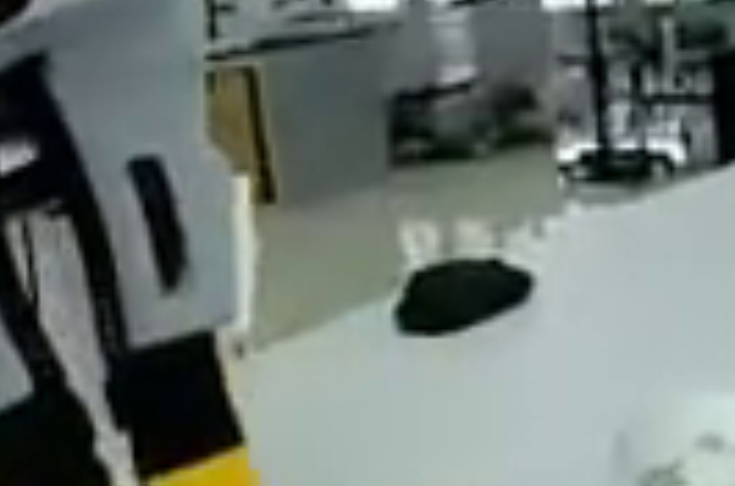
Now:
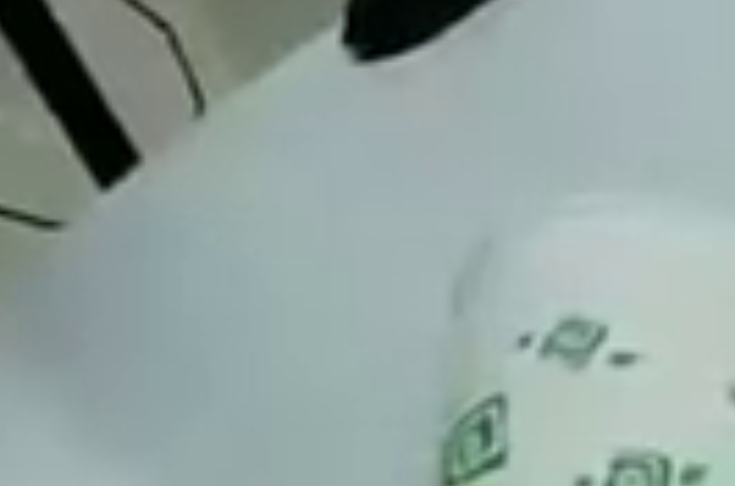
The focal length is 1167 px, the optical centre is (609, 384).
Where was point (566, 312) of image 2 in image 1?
[710, 436]
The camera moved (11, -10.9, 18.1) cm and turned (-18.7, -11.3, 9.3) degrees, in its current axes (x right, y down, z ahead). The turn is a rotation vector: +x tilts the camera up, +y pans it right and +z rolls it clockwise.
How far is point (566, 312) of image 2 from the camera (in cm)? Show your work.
Match in image 1: (710, 436)
Lens distortion: small
With the camera's turn undone = (710, 436) rotated by (18.7, 11.3, -9.3) degrees = (935, 2)
Disparity in x = 935 - 566 = 369 px
Pixels from centre = 935 - 609 = 326 px
Depth = (focal length * move right - pixels from centre * move ahead) / disparity = (1167 * 11 - 326 * 18.1) / 369 = (12837 - 5900.6) / 369 = 6936.4 / 369 = 18.8 cm
